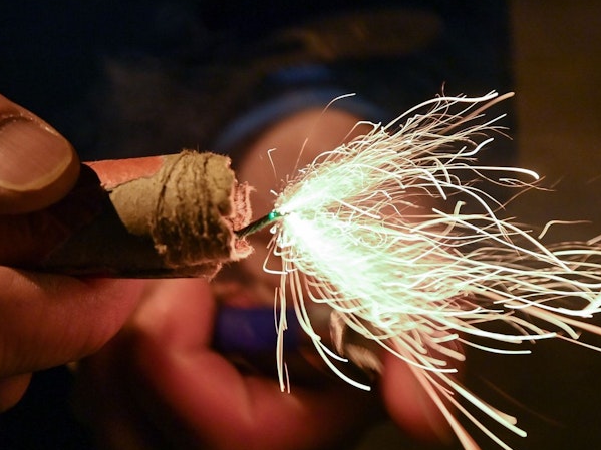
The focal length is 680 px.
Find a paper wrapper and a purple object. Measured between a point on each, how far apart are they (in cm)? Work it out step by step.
Paper wrapper: at (109, 221), depth ≈ 10.4 cm
Purple object: at (251, 331), depth ≈ 15.1 cm
Gap across the image ≈ 3.1 cm
Depth gap = 15.1 - 10.4 = 4.7 cm
Straight-line distance = √(gap across the image² + depth gap²) = √(3.1² + 4.7²) = 5.6 cm
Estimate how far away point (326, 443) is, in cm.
15.6
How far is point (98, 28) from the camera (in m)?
0.18
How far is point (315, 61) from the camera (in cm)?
17.3
